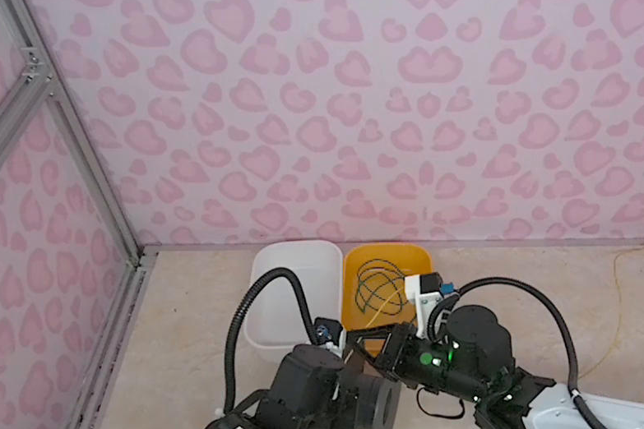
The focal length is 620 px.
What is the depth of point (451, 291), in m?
0.795
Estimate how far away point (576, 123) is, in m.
1.062
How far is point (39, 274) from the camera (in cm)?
97.4
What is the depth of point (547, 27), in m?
0.937
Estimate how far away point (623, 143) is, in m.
1.097
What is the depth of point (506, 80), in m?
1.002
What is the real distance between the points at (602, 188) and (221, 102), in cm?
71.0
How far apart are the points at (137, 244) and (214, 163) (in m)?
0.272
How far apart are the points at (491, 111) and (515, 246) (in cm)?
30.0
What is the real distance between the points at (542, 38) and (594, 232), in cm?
44.4
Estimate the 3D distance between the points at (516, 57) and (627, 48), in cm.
17.3
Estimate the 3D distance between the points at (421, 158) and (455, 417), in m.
0.526
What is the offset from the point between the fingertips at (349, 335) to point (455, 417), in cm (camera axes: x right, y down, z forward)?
13.7, 10.0, -4.4
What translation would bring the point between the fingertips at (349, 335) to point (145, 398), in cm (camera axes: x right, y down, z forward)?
-35.3, 11.6, 20.3
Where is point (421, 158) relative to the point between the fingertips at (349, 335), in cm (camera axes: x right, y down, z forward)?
10.9, -30.4, 29.2
